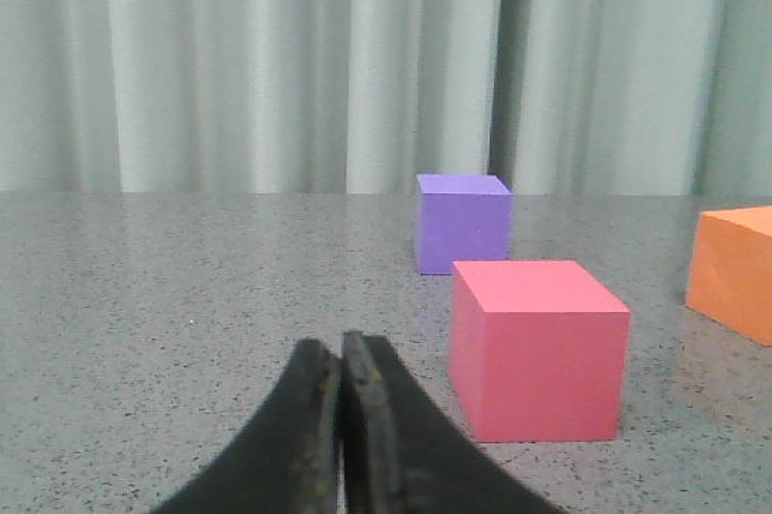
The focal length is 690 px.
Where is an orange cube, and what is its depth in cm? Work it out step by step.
Position in the image: (740, 263)
Edges: (737, 209), (737, 331)
Span in pixels = 331 − 209 = 122 px
True span ≈ 7.2 cm
Distance from the camera = focal length × true span / span in pixels = 690 × 7.2 / 122 = 40.7 cm
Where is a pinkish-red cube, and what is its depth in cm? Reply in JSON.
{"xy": [539, 333], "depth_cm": 28.3}
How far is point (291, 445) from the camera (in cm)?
8.3
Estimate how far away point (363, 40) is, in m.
0.67
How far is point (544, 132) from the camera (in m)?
0.70
